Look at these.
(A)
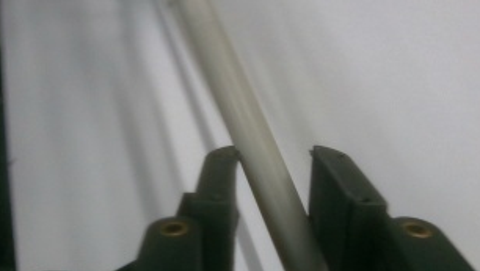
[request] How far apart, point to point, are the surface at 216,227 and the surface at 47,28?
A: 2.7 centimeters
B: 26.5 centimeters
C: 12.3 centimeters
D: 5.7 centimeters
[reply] B
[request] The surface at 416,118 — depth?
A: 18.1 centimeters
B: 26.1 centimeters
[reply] B
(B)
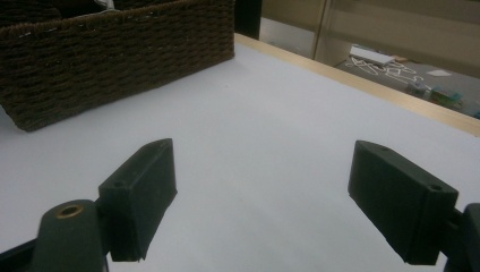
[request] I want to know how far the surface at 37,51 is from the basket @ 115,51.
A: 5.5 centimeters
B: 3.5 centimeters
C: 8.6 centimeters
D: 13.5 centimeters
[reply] C
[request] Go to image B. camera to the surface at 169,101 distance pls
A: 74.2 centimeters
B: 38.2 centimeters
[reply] B
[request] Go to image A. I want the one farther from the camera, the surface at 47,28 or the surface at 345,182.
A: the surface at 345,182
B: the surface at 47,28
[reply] B
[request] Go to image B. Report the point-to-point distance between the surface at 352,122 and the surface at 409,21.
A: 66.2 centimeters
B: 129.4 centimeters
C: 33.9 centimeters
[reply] B
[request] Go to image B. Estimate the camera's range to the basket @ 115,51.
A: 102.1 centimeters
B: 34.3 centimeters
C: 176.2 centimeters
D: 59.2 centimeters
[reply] B
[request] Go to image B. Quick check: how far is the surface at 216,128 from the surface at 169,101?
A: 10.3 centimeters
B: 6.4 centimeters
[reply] A
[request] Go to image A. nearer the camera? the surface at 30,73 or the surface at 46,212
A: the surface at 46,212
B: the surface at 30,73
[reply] A
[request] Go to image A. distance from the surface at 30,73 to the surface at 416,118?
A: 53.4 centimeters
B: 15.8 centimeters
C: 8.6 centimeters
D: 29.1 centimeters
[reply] D
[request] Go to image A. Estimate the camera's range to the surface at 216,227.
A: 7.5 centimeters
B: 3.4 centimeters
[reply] A
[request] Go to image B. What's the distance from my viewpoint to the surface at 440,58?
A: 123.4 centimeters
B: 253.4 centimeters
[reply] A
